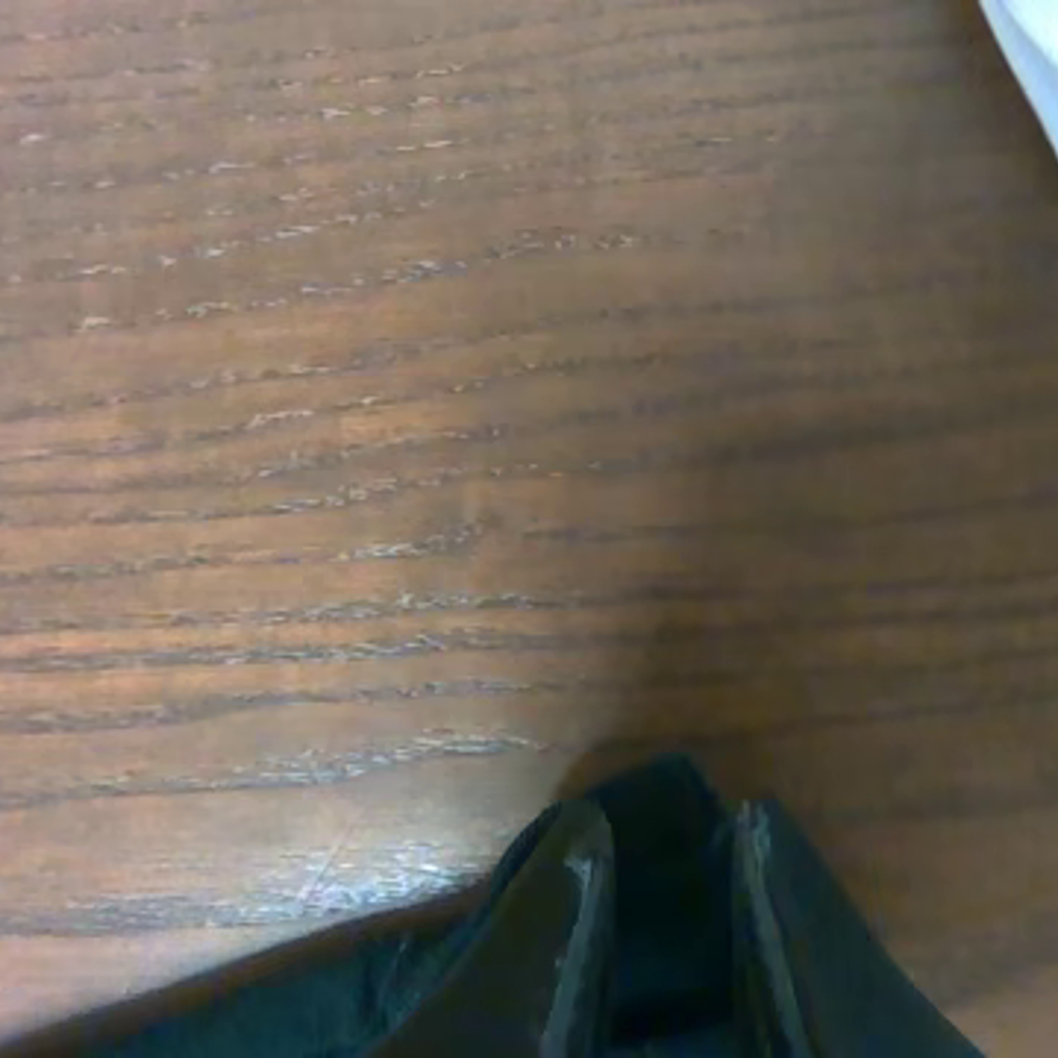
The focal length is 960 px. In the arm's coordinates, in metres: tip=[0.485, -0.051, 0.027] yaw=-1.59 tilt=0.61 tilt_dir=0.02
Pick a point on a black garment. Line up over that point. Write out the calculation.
Black garment: at (662, 941)
Where the gripper would land: (675, 830)
Gap right in the picture ≈ -0.002 m
Gap up in the picture ≈ -0.014 m
Picture right, in the arm's axes = (cos(yaw), sin(yaw)) = (cos(-1.59), sin(-1.59)) = (-0.019, -1.000)
Picture up, in the arm's axes = (-sin(yaw), cos(yaw)) = (1.000, -0.019)
Move = gap right * picture right + gap up * picture up = -0.002 * (-0.019, -1.000) + (-0.014) * (1.000, -0.019) = (-0.014, 0.002) m
New position = tip + move = (0.485, -0.051) + (-0.014, 0.002) = (0.471, -0.049) m
Distance to move = sqrt((-0.014)^2 + 0.002^2) = 0.014 m
Lined up before the move (within 0.02 m)? 0.014 < 0.02, so yes
